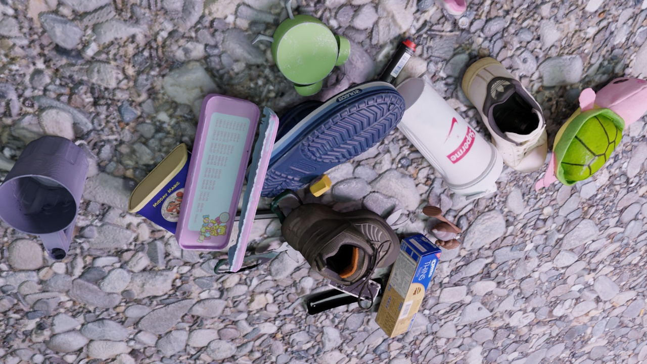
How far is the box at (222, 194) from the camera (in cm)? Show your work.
Opposite edges: (264, 109), (228, 272)
Actual size across the view ≈ 21.1 cm
Size in pixels = √((264 − 228)² + (272 − 109)²) = 167 px
Focal length ≈ 460 px
Distance from the camera = focal length × actual size ÷ size in pixels = 460 × 21.1 ÷ 167 = 58.1 cm
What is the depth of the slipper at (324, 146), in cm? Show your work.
Opposite edges: (262, 185), (404, 102)
Actual size across the view ≈ 22.2 cm
Size in pixels = √((404 − 262)² + (185 − 102)²) = 164 px
Distance from the camera = focal length × actual size ÷ size in pixels = 460 × 22.2 ÷ 164 = 62.3 cm
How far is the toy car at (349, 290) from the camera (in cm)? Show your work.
Opposite edges: (324, 279), (375, 297)
Actual size across the view ≈ 9.9 cm
Size in pixels = √((375 − 324)² + (297 − 279)²) = 54 px
Distance from the camera = focal length × actual size ÷ size in pixels = 460 × 9.9 ÷ 54 = 84.3 cm
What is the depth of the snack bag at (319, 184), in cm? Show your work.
Opposite edges: (310, 192), (329, 178)
Actual size across the view ≈ 3.5 cm
Size in pixels = √((329 − 310)² + (192 − 178)²) = 24 px
Distance from the camera = focal length × actual size ÷ size in pixels = 460 × 3.5 ÷ 24 = 67.1 cm
